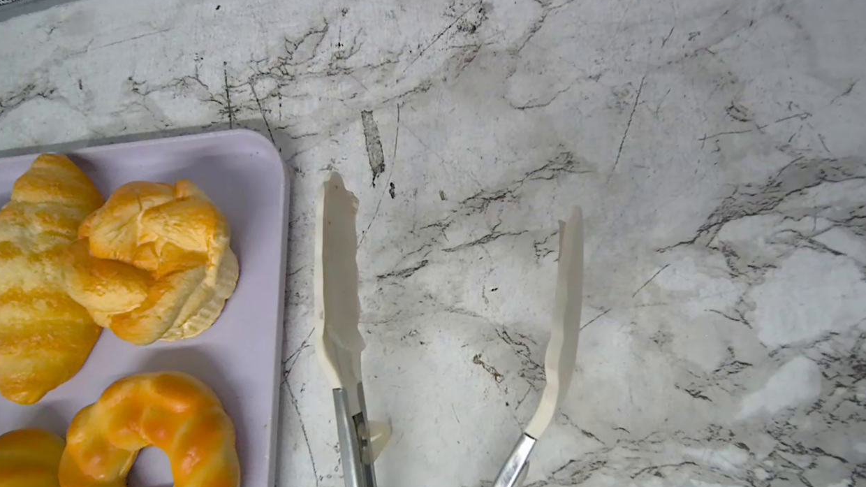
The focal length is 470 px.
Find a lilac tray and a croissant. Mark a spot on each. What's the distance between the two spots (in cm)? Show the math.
Lilac tray: pixel (229, 161), depth ~ 29.2 cm
Croissant: pixel (42, 330), depth ~ 26.3 cm
Difference in the image plane ~ 13.3 cm
Depth difference = 29.2 - 26.3 = 2.9 cm
Straight-line distance = sqrt(difference in the image plane**2 + depth difference**2) = sqrt(13.3**2 + 2.9**2) = 13.6 cm
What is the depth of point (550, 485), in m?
0.23
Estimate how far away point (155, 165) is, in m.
0.30
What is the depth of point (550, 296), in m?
0.24
